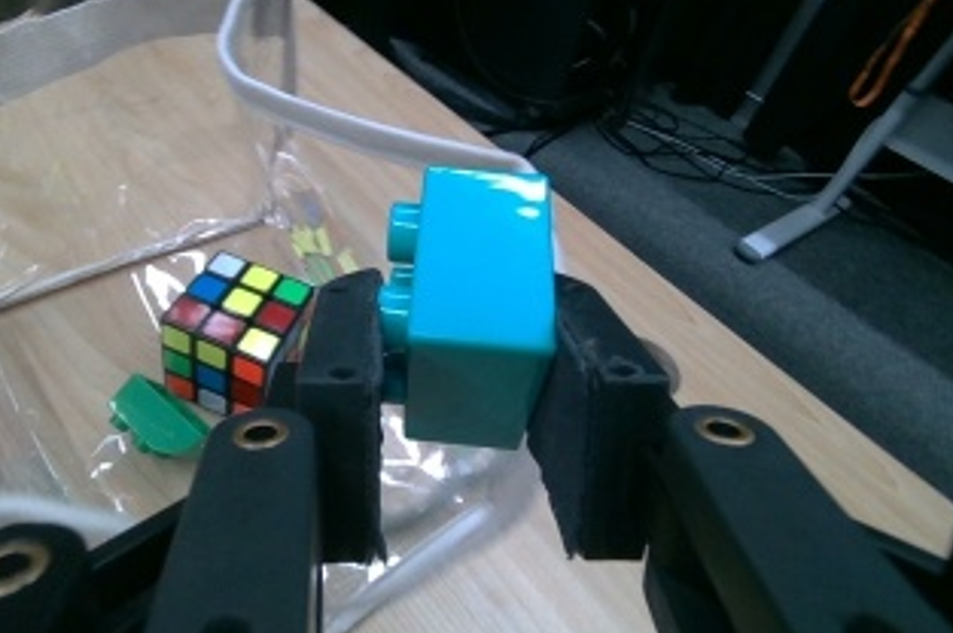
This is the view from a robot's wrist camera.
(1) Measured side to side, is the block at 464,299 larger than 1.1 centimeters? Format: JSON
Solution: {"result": true}
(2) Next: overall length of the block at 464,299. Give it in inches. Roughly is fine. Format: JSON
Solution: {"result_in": 2}
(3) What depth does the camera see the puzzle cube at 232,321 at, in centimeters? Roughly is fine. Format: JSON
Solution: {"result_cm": 31}
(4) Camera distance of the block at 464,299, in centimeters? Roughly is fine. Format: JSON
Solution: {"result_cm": 9}
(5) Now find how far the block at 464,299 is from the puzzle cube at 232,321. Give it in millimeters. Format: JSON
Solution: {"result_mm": 233}
